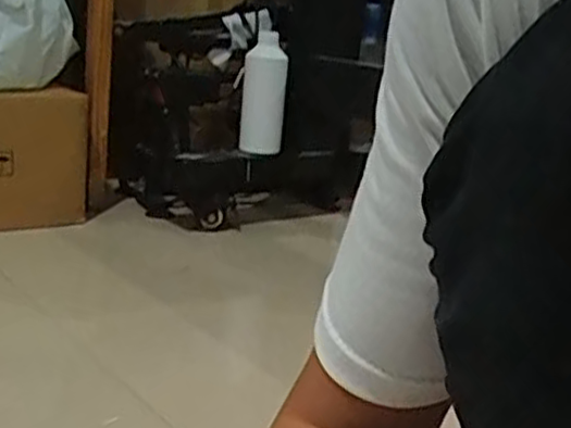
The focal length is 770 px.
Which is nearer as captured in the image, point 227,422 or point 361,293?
point 361,293

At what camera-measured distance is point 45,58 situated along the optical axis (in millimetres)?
1329

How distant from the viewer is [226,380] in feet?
4.281

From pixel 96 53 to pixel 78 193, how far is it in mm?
311

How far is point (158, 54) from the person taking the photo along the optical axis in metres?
1.555

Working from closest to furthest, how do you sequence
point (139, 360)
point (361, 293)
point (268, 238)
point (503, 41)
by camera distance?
point (503, 41) < point (361, 293) < point (139, 360) < point (268, 238)

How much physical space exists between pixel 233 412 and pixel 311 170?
0.529 m

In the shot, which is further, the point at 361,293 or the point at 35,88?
the point at 35,88

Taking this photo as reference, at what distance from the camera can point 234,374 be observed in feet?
4.326

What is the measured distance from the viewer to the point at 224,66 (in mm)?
1530

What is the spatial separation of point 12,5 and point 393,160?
3.477ft

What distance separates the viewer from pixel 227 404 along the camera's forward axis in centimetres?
130.5

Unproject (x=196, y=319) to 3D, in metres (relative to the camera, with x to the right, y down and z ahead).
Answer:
(-0.145, 0.173, 1.251)

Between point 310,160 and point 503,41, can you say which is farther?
point 310,160

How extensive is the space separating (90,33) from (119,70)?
8.4 cm

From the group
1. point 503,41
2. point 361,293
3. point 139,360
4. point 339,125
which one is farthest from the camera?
point 339,125

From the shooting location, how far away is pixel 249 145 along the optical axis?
1488mm

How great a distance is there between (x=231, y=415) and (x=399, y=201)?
3.465ft

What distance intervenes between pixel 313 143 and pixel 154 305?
0.546m

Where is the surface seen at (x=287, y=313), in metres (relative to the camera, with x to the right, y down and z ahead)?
(0.004, 0.183, 1.415)

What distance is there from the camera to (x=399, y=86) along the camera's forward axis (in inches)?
12.22

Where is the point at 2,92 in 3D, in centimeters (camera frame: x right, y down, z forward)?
(-45.0, -19.3, 122.2)

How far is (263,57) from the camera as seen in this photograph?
1483 mm
